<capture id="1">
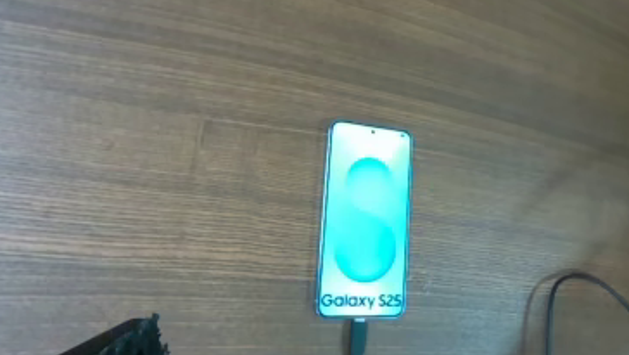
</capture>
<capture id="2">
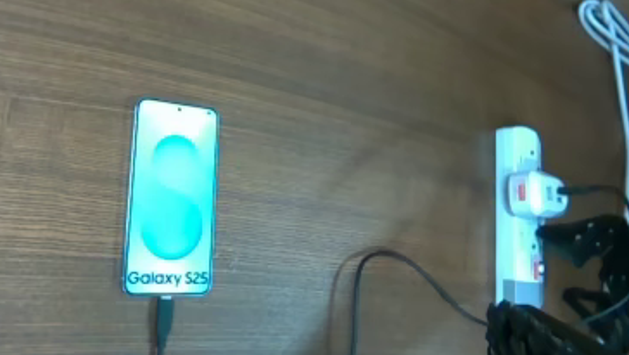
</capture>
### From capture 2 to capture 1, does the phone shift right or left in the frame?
right

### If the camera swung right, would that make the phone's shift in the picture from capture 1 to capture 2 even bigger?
yes

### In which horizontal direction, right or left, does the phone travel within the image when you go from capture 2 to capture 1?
right

